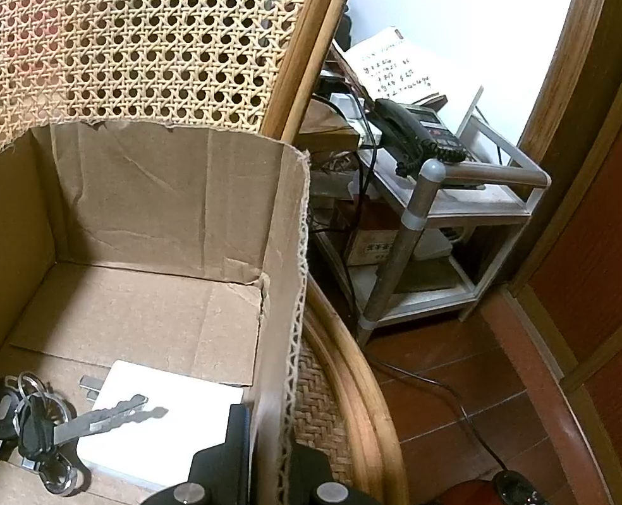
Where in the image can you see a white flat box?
(165, 421)

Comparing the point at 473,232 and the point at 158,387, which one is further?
the point at 473,232

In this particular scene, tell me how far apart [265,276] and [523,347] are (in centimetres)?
88.4

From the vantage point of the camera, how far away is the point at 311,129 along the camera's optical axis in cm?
46.4

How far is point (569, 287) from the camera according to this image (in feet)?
2.64

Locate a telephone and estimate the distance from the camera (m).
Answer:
[418, 134], 0.573 m

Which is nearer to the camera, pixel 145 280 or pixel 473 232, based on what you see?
pixel 145 280

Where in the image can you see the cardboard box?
[288, 339]

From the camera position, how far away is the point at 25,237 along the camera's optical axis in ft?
0.60

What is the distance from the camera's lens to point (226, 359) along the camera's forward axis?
201 millimetres

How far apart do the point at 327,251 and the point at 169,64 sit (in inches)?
23.55

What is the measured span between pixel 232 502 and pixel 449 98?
0.86 m

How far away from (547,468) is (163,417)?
870 millimetres

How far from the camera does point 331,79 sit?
713 mm

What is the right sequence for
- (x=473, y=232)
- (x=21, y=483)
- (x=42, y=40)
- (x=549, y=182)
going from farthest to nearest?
1. (x=473, y=232)
2. (x=549, y=182)
3. (x=42, y=40)
4. (x=21, y=483)

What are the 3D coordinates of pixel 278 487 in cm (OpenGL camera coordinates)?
(-0.6, -4.8, -7.0)

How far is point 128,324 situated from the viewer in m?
0.20

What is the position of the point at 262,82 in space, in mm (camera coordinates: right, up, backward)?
(-30, 119, -252)

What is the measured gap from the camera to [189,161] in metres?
0.20

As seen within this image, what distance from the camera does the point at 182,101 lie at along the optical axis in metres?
0.26
